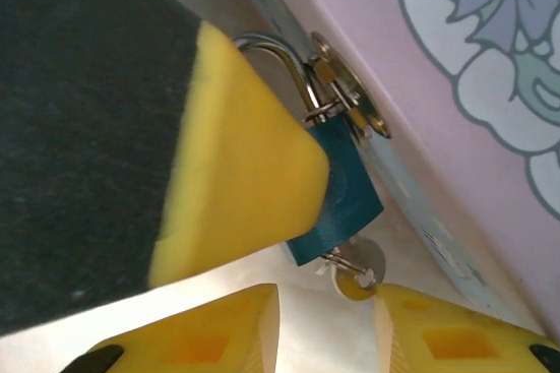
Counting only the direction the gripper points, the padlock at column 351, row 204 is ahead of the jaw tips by 0.3 in.
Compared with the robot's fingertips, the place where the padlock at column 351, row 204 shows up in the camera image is higher.
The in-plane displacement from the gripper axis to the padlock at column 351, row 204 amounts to 0.2 in right and 0.9 in up.
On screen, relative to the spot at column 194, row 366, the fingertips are higher.
